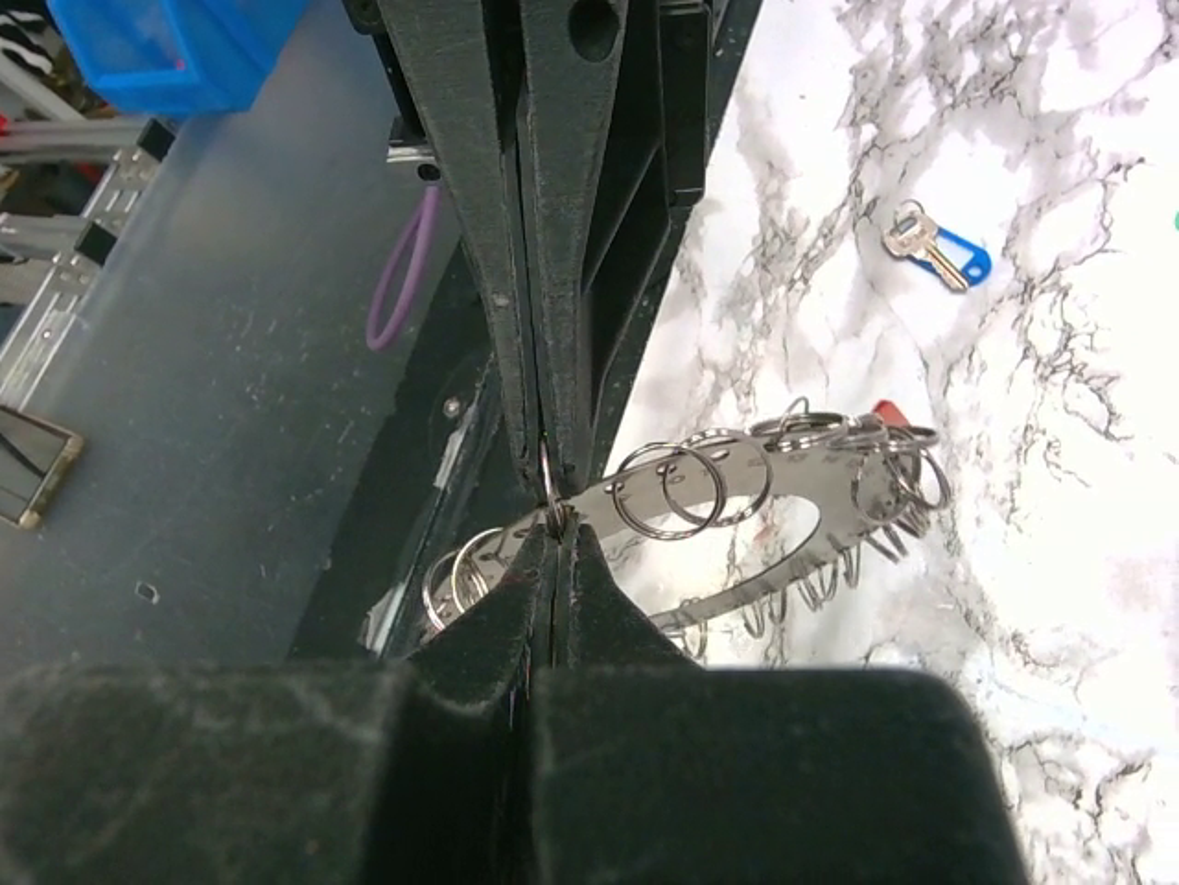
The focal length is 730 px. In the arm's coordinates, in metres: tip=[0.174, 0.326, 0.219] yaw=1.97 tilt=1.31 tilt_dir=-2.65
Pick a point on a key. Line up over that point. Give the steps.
Key: at (910, 238)
Spot straight below the gripper: (735, 665)
Error right in the picture ≈ 0.110 m
Error up in the picture ≈ 0.203 m
Picture right, in the arm's axes = (cos(yaw), sin(yaw)) = (cos(1.97), sin(1.97)) = (-0.389, 0.921)
Picture up, in the arm's axes = (-sin(yaw), cos(yaw)) = (-0.921, -0.389)
Move = error right × picture right + error up × picture up = 0.110 × (-0.389, 0.921) + 0.203 × (-0.921, -0.389) = (-0.230, 0.022) m
Goal = tip + move = (0.174, 0.326) + (-0.230, 0.022) = (-0.056, 0.348) m
Length of the move = √((-0.230)² + 0.022²) = 0.231 m
Lined up already (within 0.02 m)? 0.231 ≥ 0.02, so no
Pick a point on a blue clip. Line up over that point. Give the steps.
Blue clip: at (977, 268)
Spot straight below the gripper: (735, 665)
Error right in the picture ≈ 0.137 m
Error up in the picture ≈ 0.180 m
Picture right, in the arm's axes = (cos(yaw), sin(yaw)) = (cos(1.97), sin(1.97)) = (-0.389, 0.921)
Picture up, in the arm's axes = (-sin(yaw), cos(yaw)) = (-0.921, -0.389)
Move = error right × picture right + error up × picture up = 0.137 × (-0.389, 0.921) + 0.180 × (-0.921, -0.389) = (-0.219, 0.056) m
Goal = tip + move = (0.174, 0.326) + (-0.219, 0.056) = (-0.045, 0.382) m
Length of the move = √((-0.219)² + 0.056²) = 0.226 m
Lined up already (within 0.02 m)? 0.226 ≥ 0.02, so no
